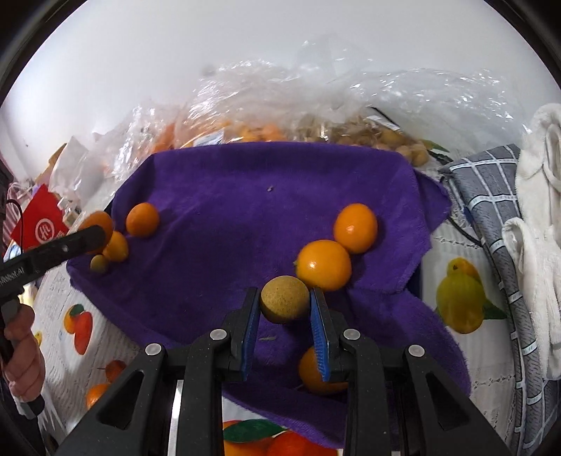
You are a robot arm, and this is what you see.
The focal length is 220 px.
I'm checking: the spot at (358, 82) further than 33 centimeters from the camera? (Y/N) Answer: N
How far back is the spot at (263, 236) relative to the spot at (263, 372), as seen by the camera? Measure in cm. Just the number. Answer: 6.4
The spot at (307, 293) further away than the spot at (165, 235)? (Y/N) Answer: N
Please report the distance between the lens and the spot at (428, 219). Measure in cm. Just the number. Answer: 15.9
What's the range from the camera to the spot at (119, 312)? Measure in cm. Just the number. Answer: 11.4
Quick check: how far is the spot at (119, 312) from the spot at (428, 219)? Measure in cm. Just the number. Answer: 25.8
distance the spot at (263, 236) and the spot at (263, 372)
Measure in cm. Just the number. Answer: 10.4
